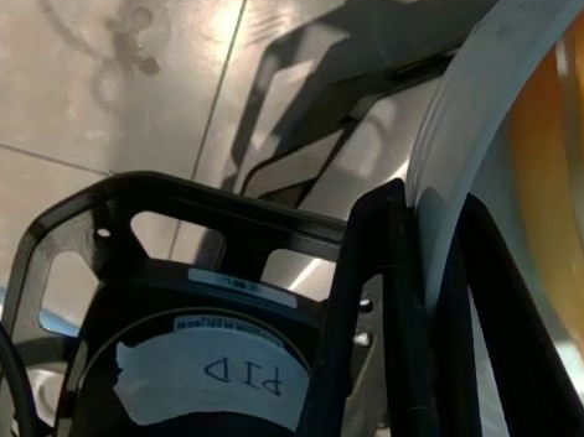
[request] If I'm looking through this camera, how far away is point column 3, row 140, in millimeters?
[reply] 965 mm
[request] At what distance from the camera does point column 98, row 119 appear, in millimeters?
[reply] 952 mm
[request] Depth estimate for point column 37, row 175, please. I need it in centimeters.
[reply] 98.6 cm
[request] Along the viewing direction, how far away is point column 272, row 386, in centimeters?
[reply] 26.1 cm
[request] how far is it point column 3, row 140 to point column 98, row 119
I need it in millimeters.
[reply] 116 mm
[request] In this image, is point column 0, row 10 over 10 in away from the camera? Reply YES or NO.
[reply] YES
